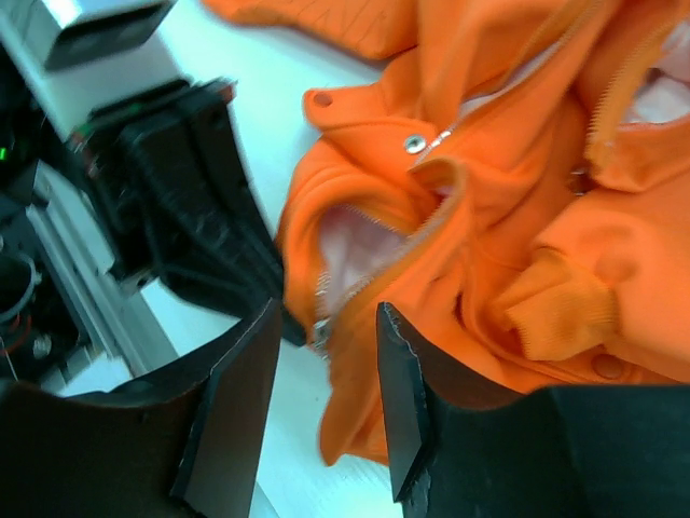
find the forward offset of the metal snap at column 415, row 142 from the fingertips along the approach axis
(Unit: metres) 0.172 metres
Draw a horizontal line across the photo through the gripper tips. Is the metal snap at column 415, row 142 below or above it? Above
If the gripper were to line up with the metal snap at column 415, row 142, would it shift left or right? Right
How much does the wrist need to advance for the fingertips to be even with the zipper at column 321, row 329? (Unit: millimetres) 17 millimetres
